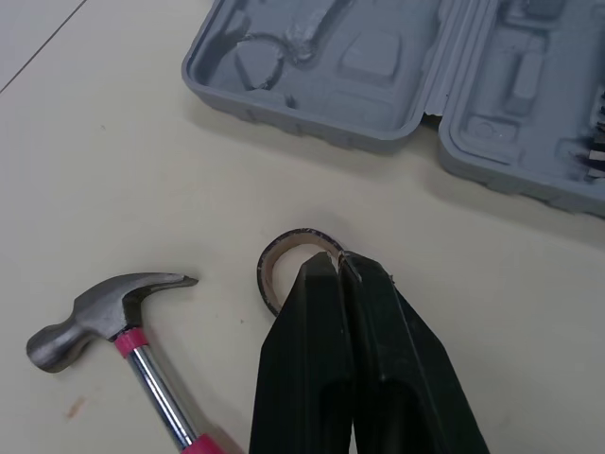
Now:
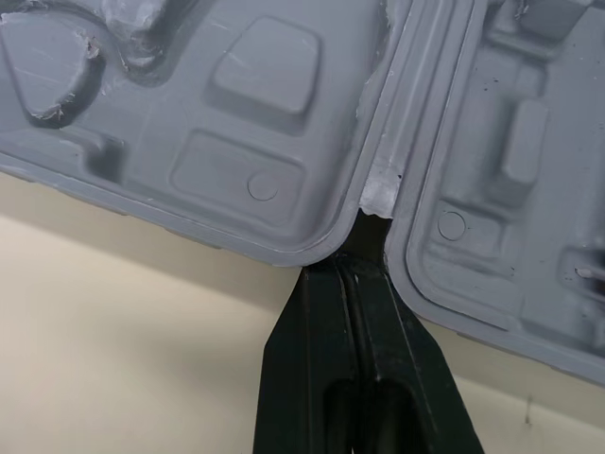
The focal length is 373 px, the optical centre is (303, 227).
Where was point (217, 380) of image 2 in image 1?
[491, 237]
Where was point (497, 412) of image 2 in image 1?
out of view
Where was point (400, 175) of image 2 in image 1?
moved
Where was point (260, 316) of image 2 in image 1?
[520, 207]
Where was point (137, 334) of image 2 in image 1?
[444, 206]
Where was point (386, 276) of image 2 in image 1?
on the gripper
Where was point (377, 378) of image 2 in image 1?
on the gripper
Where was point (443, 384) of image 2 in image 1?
on the gripper
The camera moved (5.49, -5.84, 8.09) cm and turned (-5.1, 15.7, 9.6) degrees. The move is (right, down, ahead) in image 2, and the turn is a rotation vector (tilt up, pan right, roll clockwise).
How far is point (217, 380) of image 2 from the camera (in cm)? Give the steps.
In image 1: (491, 237)
Lens distortion: small
Without the rotation = (491, 237) rotated by (5.1, -15.7, -9.6) degrees = (373, 184)
Shift in y = 184 − 380 = -196 px
Pixels from centre = 184 − 227 = -43 px
Depth = (focal length × move down − pixels from centre × move ahead) / shift = (373 × (-5.84) − (-43) × 8.09) / (-196) = (-2178.32 − (-347.87)) / (-196) = -1830.45 / (-196) = 9.3 cm
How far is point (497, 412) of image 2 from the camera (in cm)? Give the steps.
In image 1: out of view, so can't triangulate
Depth by eye ≈ 9.8 cm
